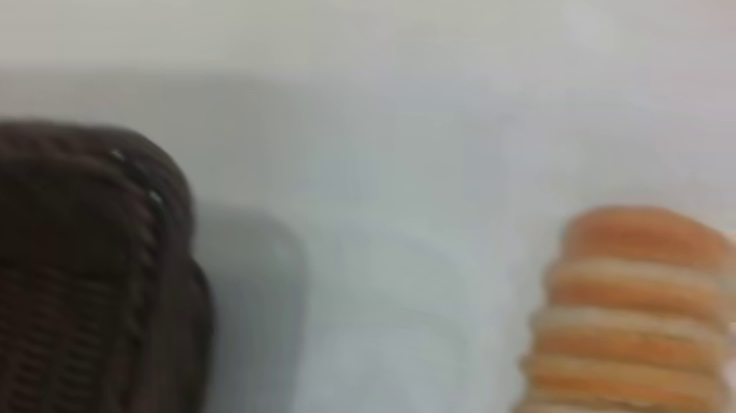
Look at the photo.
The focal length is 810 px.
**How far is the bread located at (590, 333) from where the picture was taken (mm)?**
243 mm.

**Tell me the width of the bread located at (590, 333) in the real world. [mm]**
15 mm.

